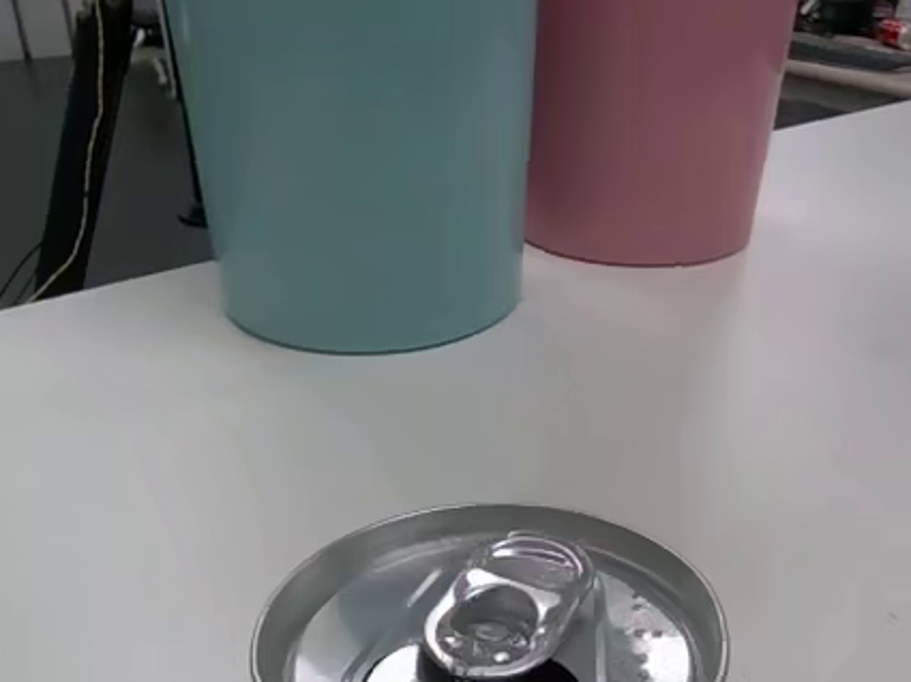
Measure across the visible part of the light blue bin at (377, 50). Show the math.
True size ≈ 14.0 cm
Edge pixels: (178, 50), (532, 50)
Apparent size = 532 − 178 = 354 px
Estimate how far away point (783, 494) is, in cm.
29.2
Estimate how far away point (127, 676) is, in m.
0.219
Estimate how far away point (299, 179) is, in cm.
32.6
